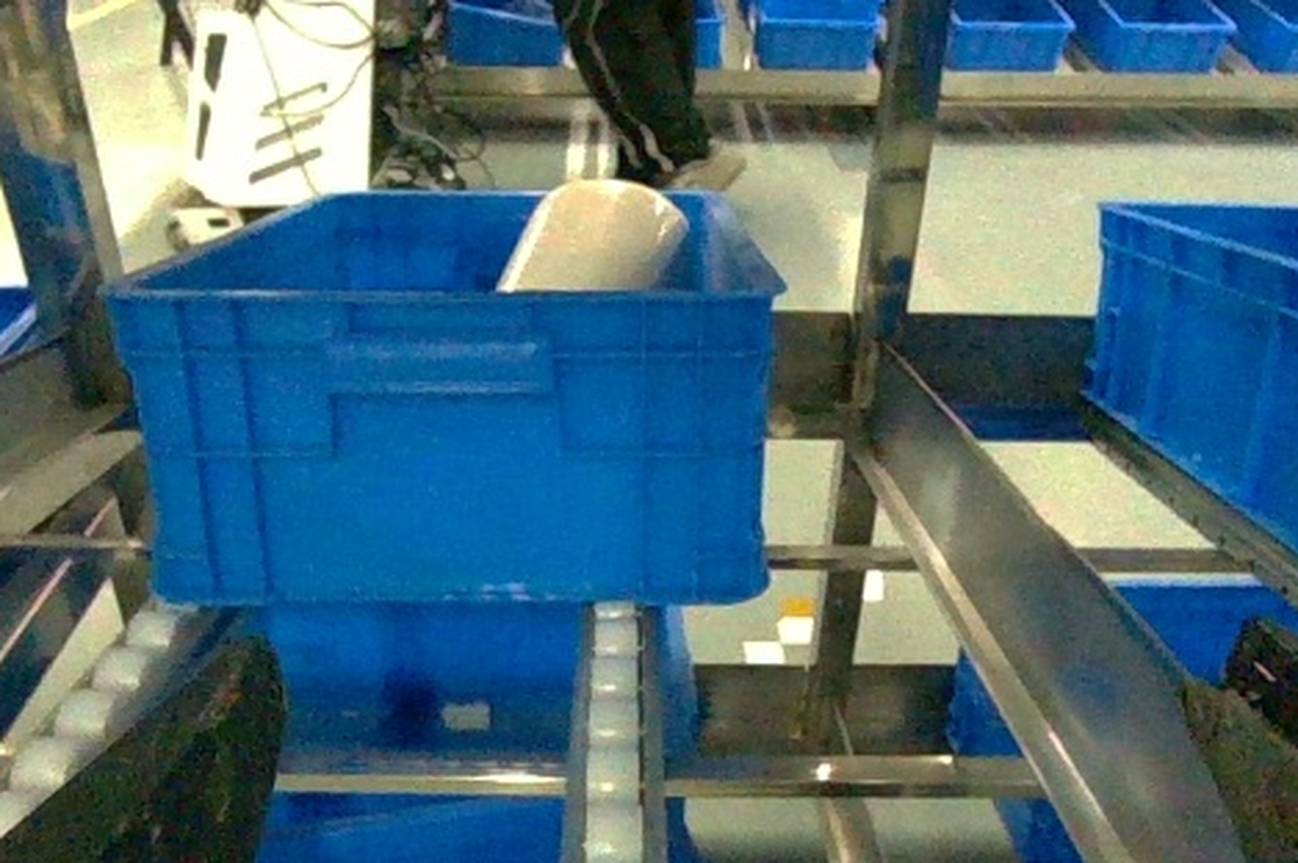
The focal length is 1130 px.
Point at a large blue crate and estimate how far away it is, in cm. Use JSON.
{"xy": [1268, 355], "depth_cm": 66.3}
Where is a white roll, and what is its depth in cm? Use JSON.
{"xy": [604, 233], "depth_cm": 80.9}
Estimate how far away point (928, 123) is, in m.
0.864
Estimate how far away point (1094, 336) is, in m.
0.940
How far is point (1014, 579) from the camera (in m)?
0.581
